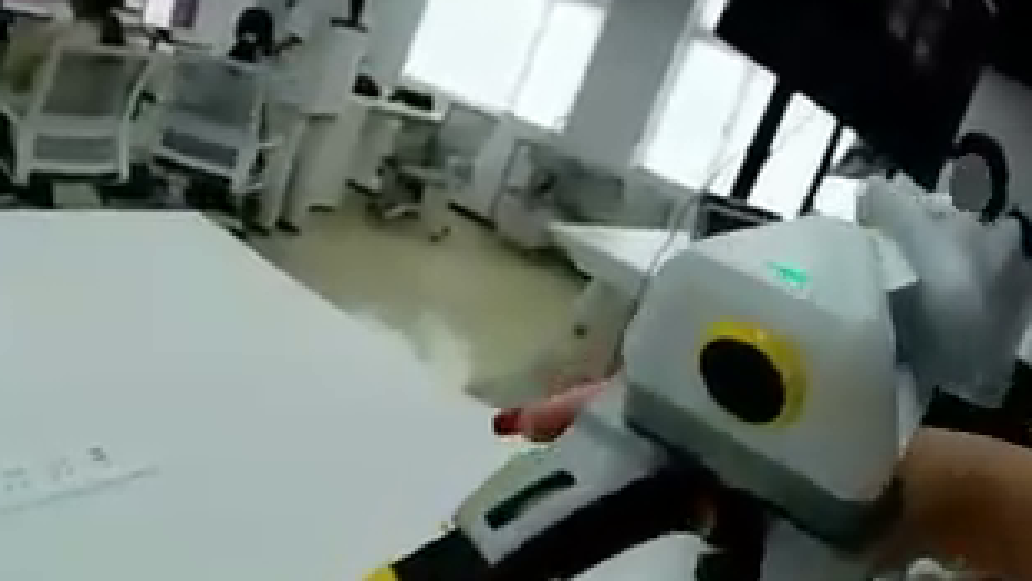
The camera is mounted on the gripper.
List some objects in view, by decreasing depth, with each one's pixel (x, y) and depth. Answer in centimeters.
1. white desk: [363, 144], 475.8 cm
2. white office chair: [419, 177], 470.9 cm
3. white office chair: [210, 124], 271.0 cm
4. white desk: [622, 260], 220.4 cm

